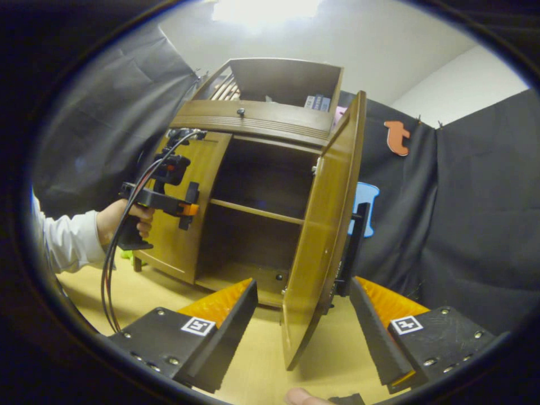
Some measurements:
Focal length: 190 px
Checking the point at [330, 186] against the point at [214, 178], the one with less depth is the point at [330, 186].
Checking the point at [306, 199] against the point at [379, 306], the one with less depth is the point at [379, 306].
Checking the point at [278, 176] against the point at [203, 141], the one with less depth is the point at [203, 141].
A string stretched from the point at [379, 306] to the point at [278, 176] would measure 77.8 centimetres.
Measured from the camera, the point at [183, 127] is 52.4 centimetres away.
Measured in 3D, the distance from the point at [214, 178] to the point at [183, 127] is 26.4 centimetres.
